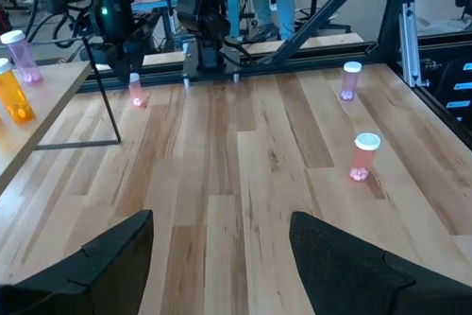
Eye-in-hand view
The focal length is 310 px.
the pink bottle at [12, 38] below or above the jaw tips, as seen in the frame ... above
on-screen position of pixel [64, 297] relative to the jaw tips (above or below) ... below
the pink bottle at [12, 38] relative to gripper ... 9.6 in left / 3.3 in up / 12.2 in forward
